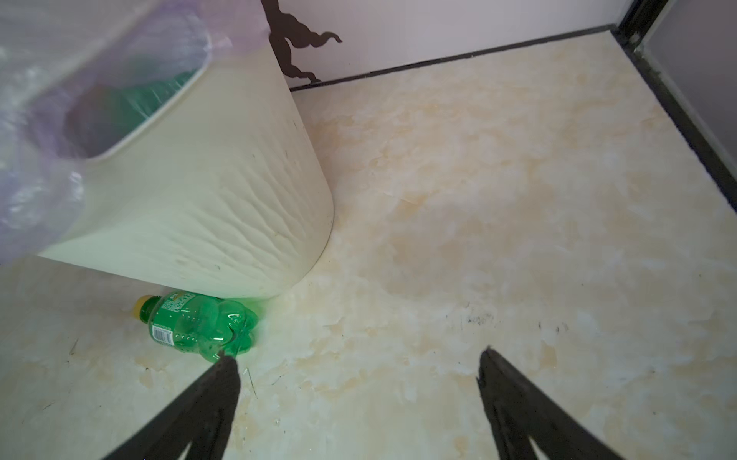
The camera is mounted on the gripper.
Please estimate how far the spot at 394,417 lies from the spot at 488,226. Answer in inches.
8.7

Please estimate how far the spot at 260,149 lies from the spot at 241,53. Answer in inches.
2.3

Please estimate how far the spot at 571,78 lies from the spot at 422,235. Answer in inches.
12.7

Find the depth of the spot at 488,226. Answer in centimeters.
31.2

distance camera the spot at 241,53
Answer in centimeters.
15.3

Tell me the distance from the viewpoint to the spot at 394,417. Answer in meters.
0.250

